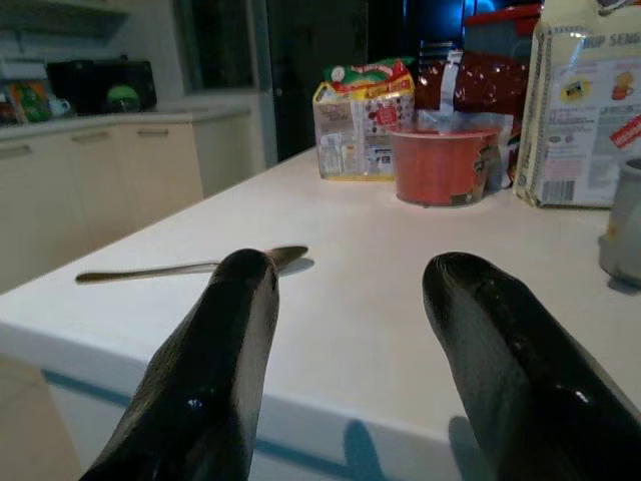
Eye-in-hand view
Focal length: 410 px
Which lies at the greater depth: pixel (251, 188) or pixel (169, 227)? Pixel (251, 188)
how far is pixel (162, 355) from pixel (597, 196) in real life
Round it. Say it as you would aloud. Forty-six centimetres
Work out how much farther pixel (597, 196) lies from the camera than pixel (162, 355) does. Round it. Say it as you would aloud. Thirty-four centimetres
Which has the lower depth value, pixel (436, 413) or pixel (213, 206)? Pixel (436, 413)
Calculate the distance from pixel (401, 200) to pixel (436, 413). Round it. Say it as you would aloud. Thirty-three centimetres
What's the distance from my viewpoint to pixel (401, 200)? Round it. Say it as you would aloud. Forty-nine centimetres
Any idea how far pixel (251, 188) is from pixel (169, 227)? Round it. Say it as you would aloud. Sixteen centimetres
